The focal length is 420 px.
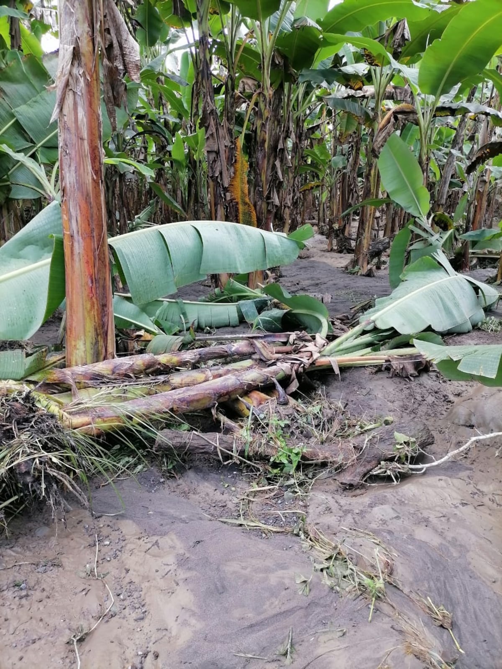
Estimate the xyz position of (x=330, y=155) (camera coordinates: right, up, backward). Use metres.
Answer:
(2.17, 4.88, -11.52)

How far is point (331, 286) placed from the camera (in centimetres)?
621

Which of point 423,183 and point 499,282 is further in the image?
point 499,282

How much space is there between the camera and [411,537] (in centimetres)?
178

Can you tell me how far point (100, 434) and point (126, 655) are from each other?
1.05 m

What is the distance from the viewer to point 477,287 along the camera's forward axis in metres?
3.80

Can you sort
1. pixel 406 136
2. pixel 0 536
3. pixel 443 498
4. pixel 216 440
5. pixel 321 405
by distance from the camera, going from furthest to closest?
pixel 406 136 > pixel 321 405 > pixel 216 440 > pixel 443 498 > pixel 0 536

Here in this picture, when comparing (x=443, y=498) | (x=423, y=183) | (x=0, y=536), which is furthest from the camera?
(x=423, y=183)

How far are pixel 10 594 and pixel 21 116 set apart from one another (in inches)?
139

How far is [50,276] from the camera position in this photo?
2.43m

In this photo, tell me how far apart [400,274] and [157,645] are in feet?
12.0

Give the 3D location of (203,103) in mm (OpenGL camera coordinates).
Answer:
(-464, 2276, -4172)

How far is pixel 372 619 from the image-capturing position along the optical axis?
1395mm

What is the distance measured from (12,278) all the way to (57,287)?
232 millimetres

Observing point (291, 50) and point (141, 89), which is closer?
point (291, 50)

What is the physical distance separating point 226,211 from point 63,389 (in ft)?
8.87

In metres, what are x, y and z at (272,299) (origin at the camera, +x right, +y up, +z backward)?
(0.21, 0.35, -4.20)

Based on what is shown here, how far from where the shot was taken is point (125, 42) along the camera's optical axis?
7.48 feet

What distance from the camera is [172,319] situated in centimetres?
374

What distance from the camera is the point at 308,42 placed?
4.49 metres

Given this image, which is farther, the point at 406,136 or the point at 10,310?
the point at 406,136

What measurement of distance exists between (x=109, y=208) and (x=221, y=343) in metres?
3.18

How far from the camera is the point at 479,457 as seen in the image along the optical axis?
90.8 inches
